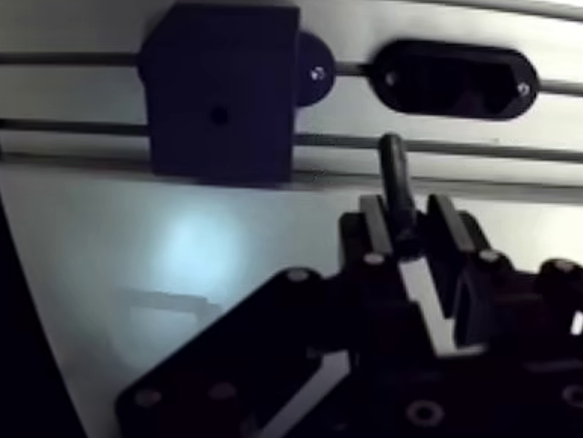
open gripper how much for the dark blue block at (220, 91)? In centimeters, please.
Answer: 8
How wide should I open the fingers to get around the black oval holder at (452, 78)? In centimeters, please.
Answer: 4
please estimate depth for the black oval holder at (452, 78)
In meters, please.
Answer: 0.33
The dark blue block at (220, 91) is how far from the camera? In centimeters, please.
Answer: 28
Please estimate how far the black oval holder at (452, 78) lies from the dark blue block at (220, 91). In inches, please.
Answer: 5
